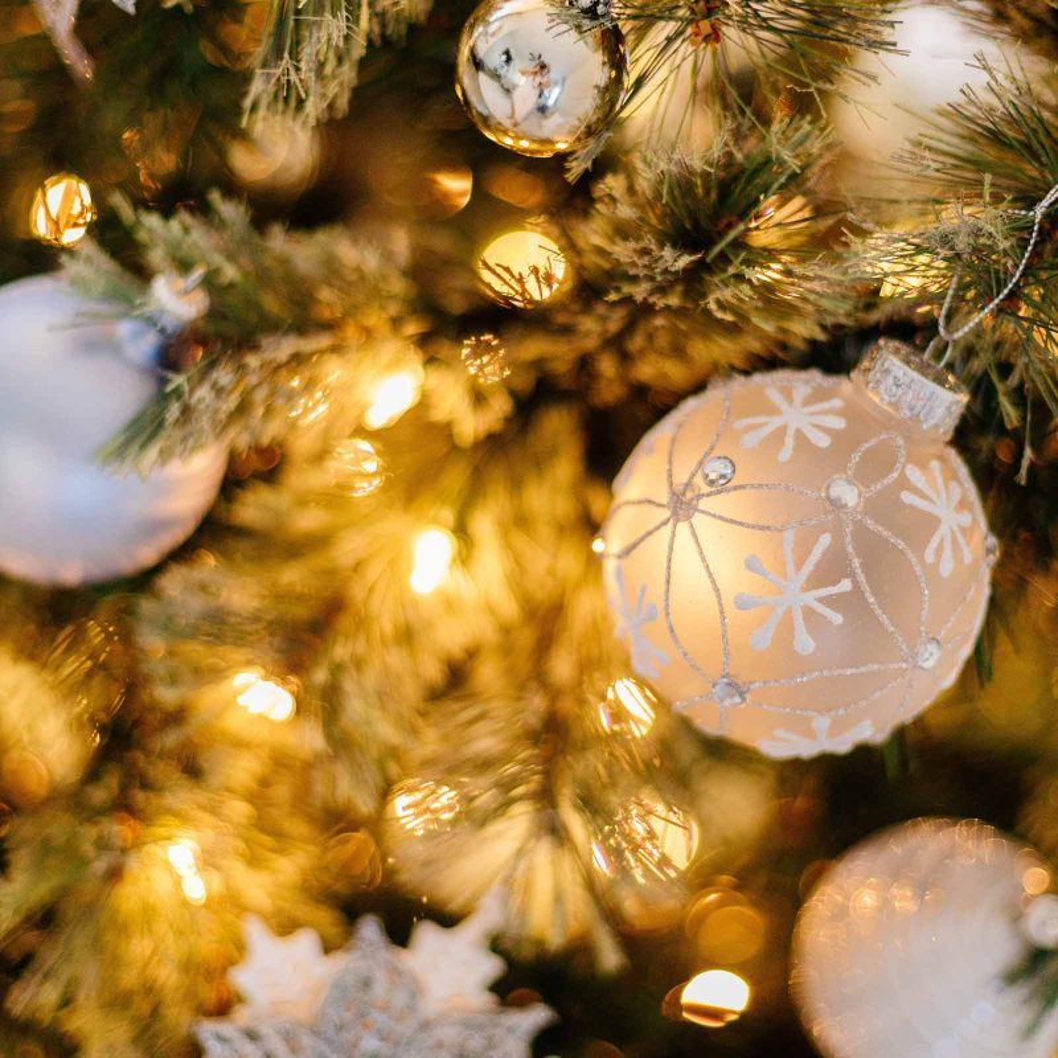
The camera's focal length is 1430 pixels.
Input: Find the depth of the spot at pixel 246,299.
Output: ~0.288 m
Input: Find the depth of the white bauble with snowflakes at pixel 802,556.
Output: ~0.286 m
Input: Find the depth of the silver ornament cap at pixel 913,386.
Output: ~0.286 m
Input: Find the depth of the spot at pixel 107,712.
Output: ~0.368 m
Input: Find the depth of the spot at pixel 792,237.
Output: ~0.291 m
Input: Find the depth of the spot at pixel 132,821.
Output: ~0.366 m
